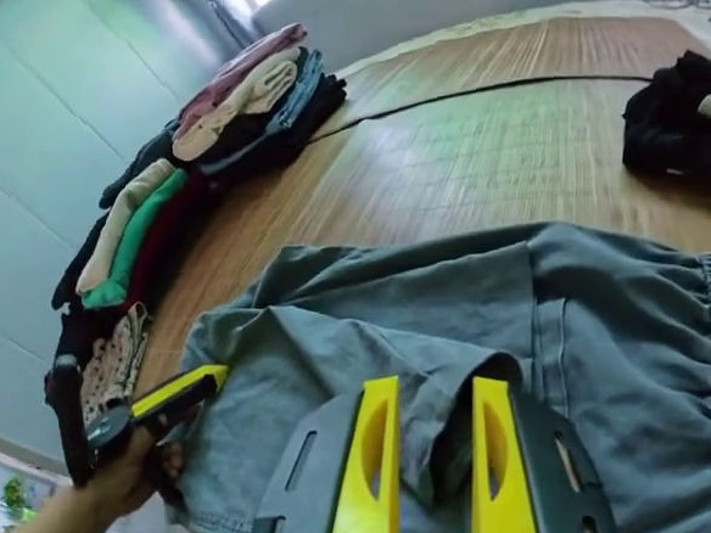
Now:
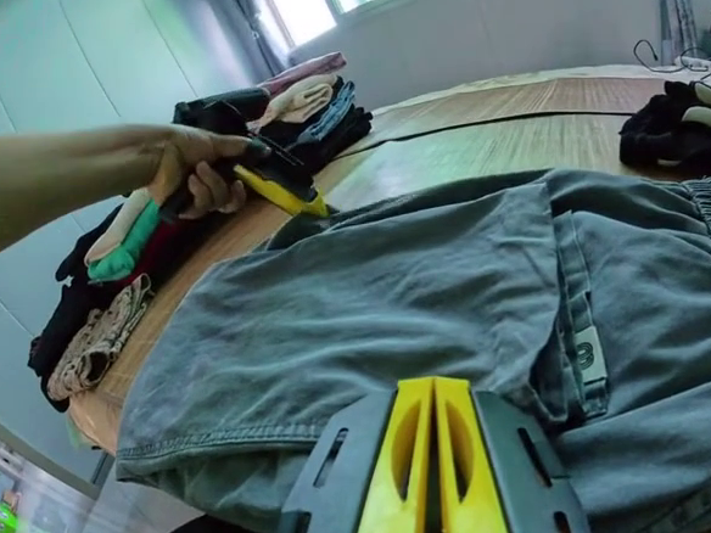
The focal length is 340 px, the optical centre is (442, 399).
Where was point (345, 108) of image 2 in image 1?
[313, 82]
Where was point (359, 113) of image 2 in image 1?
[331, 83]
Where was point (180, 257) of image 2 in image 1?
[170, 272]
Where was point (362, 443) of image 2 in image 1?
moved
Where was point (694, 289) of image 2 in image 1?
[669, 459]
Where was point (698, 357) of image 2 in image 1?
out of view
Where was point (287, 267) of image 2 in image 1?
[276, 334]
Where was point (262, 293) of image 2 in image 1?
[258, 365]
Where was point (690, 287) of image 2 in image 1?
[665, 458]
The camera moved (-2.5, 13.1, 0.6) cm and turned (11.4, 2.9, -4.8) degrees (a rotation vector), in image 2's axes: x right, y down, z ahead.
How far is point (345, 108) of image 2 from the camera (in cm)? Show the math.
In image 1: (313, 82)
Lens distortion: too large to triangulate
Estimated depth: about 77.1 cm
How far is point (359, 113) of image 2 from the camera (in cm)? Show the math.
In image 1: (331, 83)
Lens distortion: too large to triangulate
Estimated depth: about 84.4 cm
